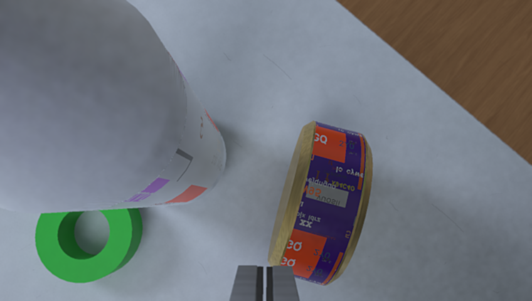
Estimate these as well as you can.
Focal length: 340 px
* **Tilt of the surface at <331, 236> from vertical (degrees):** 71 degrees
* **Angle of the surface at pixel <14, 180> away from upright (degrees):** 26 degrees
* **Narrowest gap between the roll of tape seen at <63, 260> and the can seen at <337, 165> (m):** 0.085 meters
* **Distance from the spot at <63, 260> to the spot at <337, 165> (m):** 0.175 meters
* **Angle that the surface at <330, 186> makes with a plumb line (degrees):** 79 degrees
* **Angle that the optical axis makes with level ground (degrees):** 82 degrees
